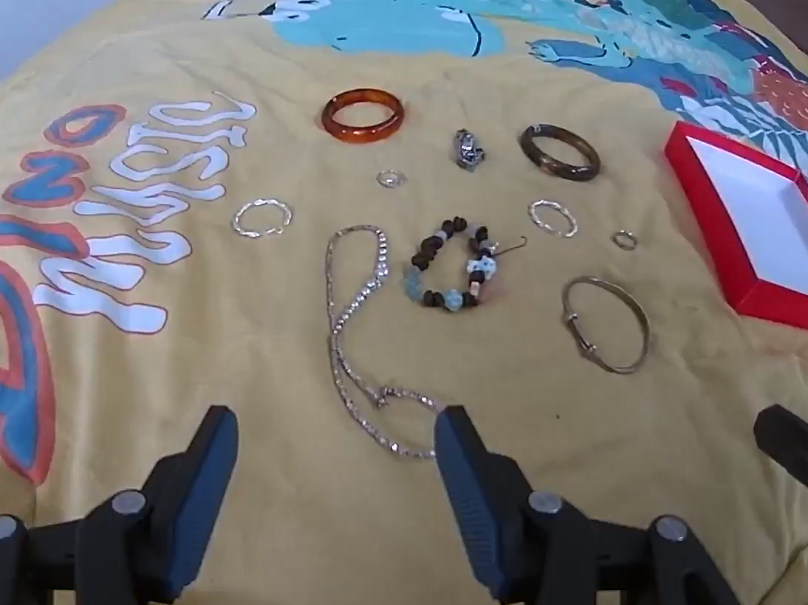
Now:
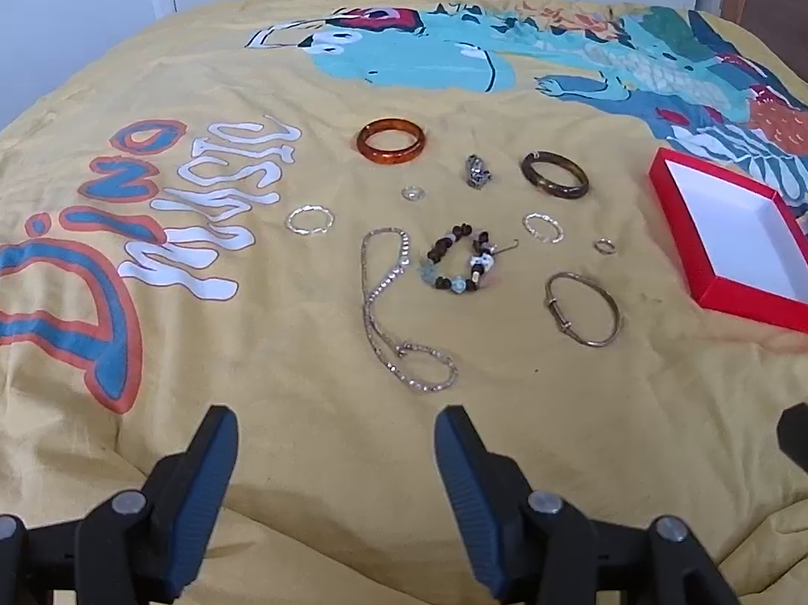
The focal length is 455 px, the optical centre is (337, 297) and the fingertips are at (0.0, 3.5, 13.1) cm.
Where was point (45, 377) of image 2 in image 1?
out of view
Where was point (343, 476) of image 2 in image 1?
[310, 575]
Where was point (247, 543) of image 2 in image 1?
out of view
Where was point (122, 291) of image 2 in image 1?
[35, 323]
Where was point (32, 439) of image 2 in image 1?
out of view
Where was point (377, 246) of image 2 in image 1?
[347, 251]
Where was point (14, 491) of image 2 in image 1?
out of view
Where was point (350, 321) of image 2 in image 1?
[312, 359]
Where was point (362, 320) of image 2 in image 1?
[328, 357]
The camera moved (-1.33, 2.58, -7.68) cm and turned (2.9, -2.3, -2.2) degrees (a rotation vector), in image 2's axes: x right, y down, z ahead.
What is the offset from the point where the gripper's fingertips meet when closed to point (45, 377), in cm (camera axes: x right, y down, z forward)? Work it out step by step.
Match in image 1: out of view, so can't triangulate
Depth ≈ 26.5 cm
Right of the camera ≈ -20.3 cm
Down from the camera ≈ 5.6 cm
From the fingertips = (right, down, depth) - fingertips = (-20.3, 5.6, 26.5) - (0.0, 3.5, 13.1) = (-20.3, 2.1, 13.4) cm
Between the fingers? no
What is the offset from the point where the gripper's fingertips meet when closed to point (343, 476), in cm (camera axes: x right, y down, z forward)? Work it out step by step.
Match in image 1: (310, 575)
Lens distortion: too large to triangulate
Depth ≈ 23.1 cm
Right of the camera ≈ 0.3 cm
Down from the camera ≈ 9.6 cm
From the fingertips = (right, down, depth) - fingertips = (0.3, 9.6, 23.1) - (0.0, 3.5, 13.1) = (0.3, 6.1, 10.0) cm
Between the fingers? no
